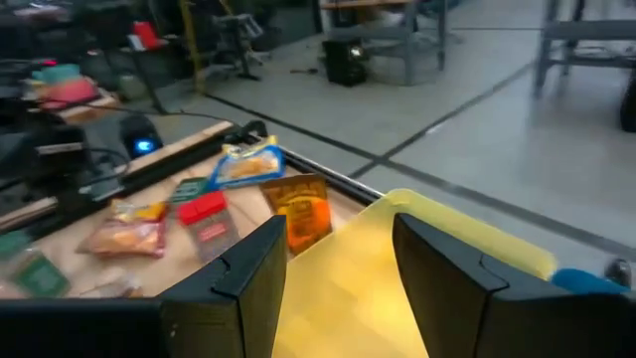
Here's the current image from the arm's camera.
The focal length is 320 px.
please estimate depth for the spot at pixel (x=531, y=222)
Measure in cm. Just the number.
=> 154.0
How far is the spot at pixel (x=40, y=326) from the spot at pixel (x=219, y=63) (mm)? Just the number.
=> 5397
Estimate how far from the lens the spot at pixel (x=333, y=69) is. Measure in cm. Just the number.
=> 364.1
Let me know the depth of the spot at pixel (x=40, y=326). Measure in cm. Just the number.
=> 3.6
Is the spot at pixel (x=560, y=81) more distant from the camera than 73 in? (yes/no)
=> Yes
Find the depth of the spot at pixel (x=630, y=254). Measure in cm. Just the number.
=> 130.8
